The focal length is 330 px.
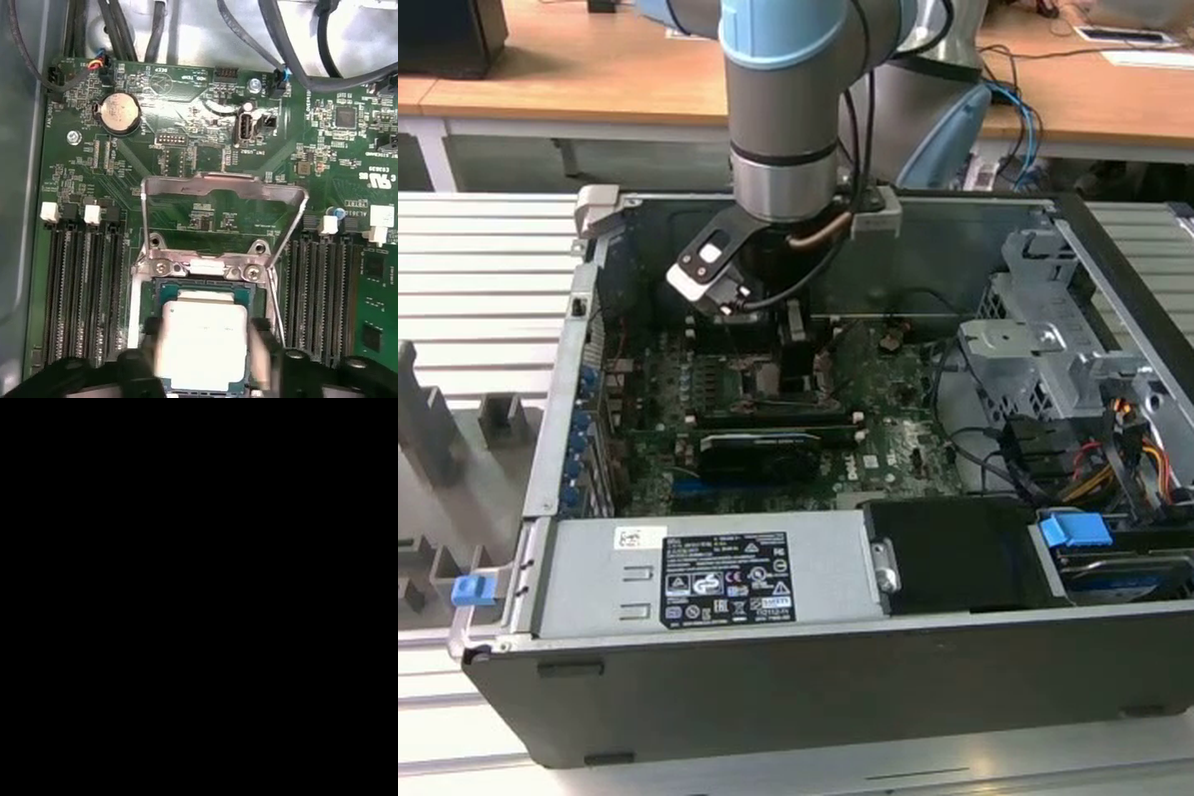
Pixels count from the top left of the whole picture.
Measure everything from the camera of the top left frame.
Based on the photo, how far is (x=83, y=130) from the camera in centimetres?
17.3

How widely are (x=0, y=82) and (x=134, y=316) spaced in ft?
0.407

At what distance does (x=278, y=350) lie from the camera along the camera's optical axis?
11.5 cm

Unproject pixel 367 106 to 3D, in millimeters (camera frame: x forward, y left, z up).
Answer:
(184, -93, 51)

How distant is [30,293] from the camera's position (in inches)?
6.46

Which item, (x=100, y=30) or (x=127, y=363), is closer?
(x=127, y=363)

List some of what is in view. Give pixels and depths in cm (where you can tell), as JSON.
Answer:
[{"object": "cpu cover", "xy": [220, 177]}, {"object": "green memory module", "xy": [383, 308], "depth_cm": 15.2}]

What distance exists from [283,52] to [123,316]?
0.485 ft

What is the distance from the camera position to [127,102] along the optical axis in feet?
0.558

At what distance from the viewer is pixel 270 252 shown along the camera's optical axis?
174 mm

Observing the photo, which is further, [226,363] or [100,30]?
[100,30]

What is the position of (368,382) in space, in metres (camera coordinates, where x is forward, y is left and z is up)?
(0.096, -0.049, -0.054)

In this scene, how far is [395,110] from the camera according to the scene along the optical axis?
18.5 cm

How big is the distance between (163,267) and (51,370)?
0.075m

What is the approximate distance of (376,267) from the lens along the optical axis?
0.158 meters

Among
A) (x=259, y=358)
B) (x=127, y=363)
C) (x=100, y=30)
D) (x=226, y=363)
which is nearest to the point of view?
(x=127, y=363)

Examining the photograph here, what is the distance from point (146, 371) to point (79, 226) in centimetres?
8.8

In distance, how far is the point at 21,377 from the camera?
16.3cm
